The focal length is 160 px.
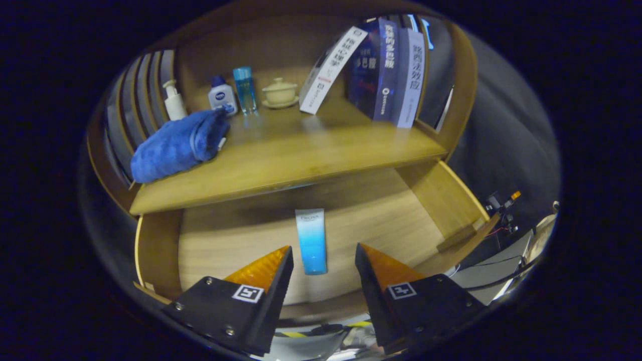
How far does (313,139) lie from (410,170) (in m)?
0.205

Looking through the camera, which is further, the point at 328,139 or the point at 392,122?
the point at 392,122

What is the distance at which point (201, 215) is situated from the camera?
257 millimetres

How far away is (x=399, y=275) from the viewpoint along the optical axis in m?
0.084

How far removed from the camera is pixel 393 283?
0.076m

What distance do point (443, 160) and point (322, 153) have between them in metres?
0.207

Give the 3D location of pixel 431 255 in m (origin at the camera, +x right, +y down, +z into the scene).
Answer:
(0.180, 0.134, 0.213)

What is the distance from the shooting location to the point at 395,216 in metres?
0.270

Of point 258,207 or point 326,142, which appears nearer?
point 326,142

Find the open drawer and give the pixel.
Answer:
(241, 240)

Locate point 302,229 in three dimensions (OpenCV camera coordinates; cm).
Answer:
(-3.4, 7.3, 23.6)

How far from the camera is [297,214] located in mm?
260

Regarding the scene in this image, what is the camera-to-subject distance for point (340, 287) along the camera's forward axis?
190 mm

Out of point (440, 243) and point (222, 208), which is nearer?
point (440, 243)

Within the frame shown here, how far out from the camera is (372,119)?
275 mm

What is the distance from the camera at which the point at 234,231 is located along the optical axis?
242 mm

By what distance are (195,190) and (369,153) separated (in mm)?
225

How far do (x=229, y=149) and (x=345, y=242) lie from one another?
0.244 m
